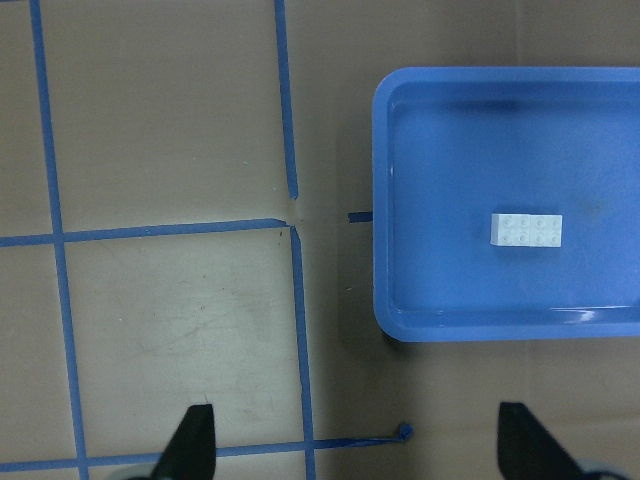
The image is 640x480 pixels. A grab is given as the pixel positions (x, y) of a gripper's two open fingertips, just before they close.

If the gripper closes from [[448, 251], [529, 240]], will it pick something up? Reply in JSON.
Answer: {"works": false, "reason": "finger_hits_object"}

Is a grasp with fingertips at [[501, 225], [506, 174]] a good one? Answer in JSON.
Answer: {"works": false, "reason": "finger_hits_object"}

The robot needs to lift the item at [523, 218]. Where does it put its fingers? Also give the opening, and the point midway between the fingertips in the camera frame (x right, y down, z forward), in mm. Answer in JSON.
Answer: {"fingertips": [[521, 254], [522, 203]], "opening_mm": 53, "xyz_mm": [205, -11, 480]}

